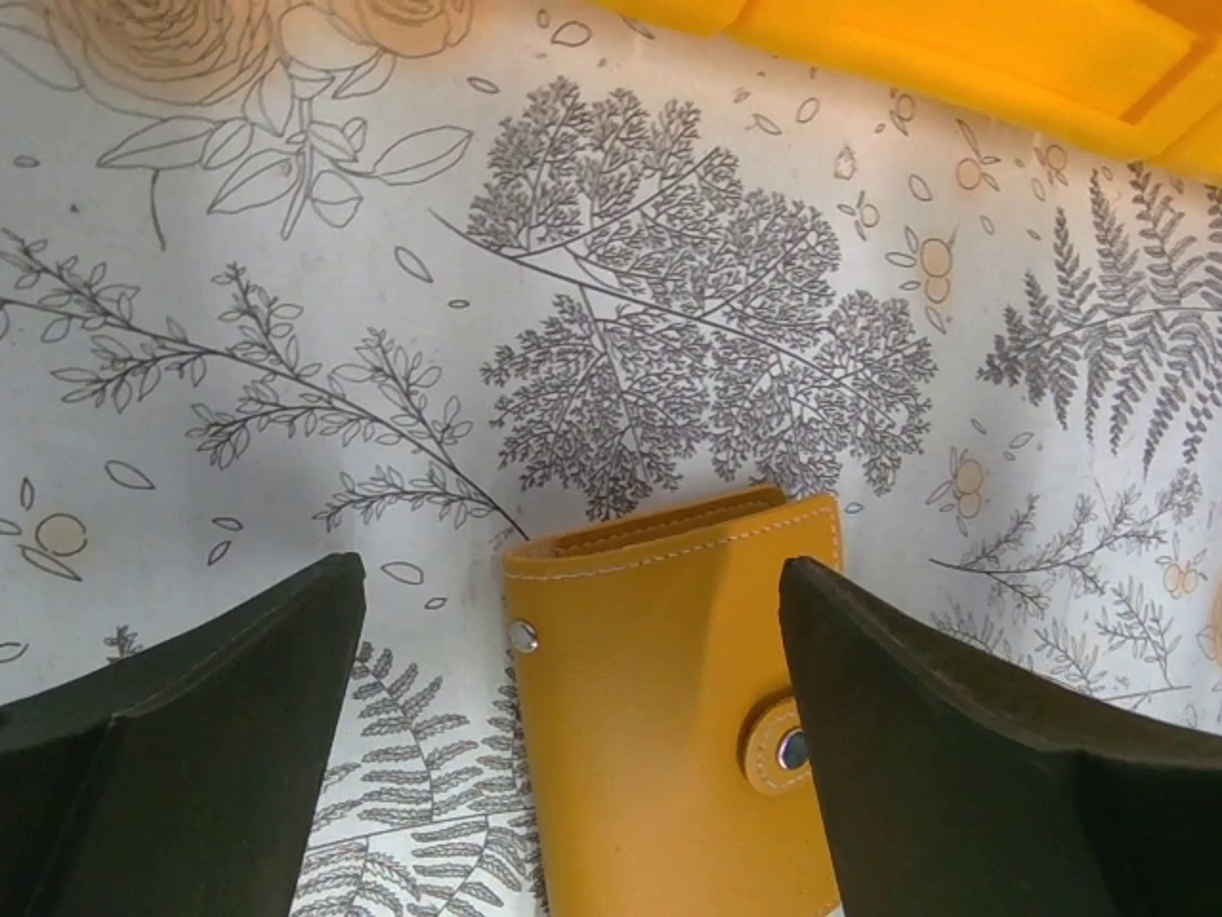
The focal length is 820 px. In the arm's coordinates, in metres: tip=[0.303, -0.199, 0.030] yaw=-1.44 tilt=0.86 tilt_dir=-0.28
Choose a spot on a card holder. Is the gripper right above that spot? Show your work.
Card holder: at (678, 816)
Where the gripper would land: (555, 562)
Gap right in the picture: about 0.027 m
Gap up in the picture: about -0.056 m
Picture right, in the arm's axes = (cos(yaw), sin(yaw)) = (cos(-1.44), sin(-1.44)) = (0.130, -0.991)
Picture up, in the arm's axes = (-sin(yaw), cos(yaw)) = (0.991, 0.130)
Move = gap right * picture right + gap up * picture up = 0.027 * (0.130, -0.991) + (-0.056) * (0.991, 0.130) = (-0.052, -0.034) m
New position = tip + move = (0.303, -0.199) + (-0.052, -0.034) = (0.251, -0.233) m
Length of the move = sqrt((-0.052)^2 + (-0.034)^2) = 0.062 m
Lined up (within 0.02 m)? 0.062 >= 0.02, so no
